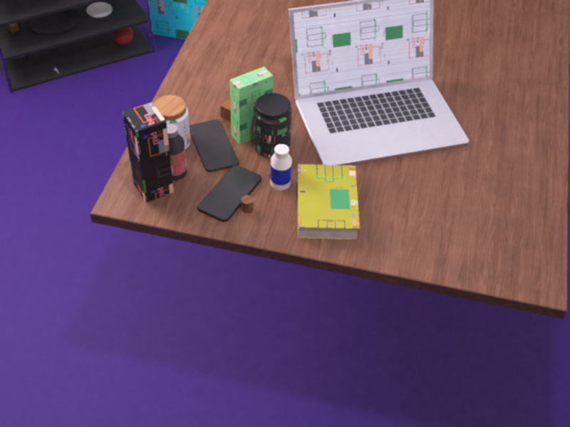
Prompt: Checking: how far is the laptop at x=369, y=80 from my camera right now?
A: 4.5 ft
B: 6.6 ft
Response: B

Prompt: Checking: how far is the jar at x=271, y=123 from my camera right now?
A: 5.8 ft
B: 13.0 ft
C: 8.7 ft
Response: A

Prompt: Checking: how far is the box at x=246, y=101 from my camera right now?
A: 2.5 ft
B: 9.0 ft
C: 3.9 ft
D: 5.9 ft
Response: D

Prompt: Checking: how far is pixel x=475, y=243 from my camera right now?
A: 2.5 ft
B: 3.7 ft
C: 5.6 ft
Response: C

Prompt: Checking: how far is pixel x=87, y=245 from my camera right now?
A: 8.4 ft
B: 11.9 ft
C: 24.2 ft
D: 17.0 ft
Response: A

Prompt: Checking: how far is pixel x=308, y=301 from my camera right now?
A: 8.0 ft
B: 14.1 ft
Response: A

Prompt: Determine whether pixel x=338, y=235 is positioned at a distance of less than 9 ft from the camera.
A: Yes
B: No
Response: A

